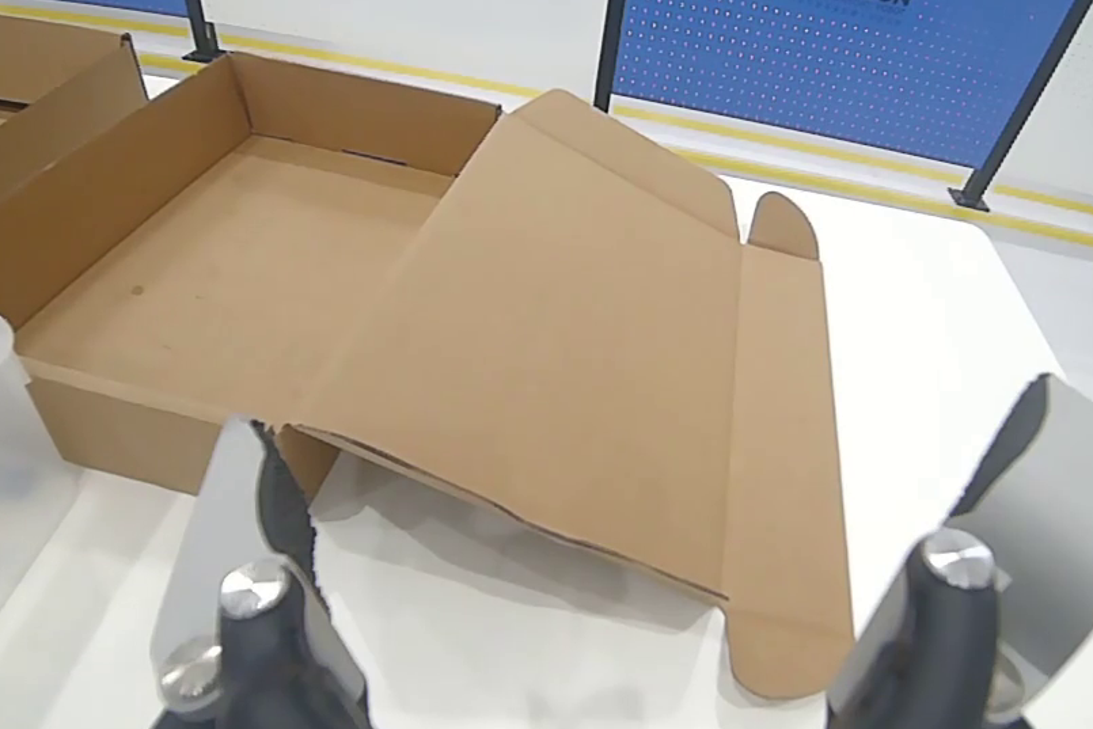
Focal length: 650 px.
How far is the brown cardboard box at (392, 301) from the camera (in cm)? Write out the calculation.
Actual span ~ 48.1 cm
Endpoints: (29, 177), (836, 453)
Apparent span = sqrt((836 - 29)**2 + (453 - 177)**2) = 853 px
Distance = focal length * actual span / apparent span = 650 * 48.1 / 853 = 36.7 cm
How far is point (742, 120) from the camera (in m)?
2.44
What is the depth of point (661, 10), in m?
2.18
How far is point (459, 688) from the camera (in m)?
0.26
